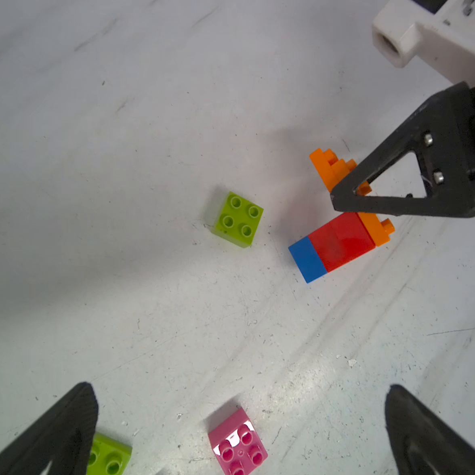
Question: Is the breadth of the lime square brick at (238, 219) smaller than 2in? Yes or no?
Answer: Yes

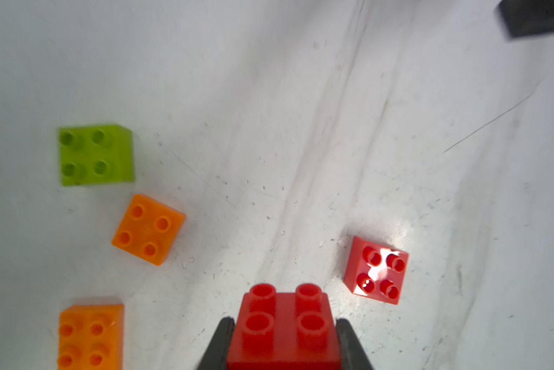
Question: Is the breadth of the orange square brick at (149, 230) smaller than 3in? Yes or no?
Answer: Yes

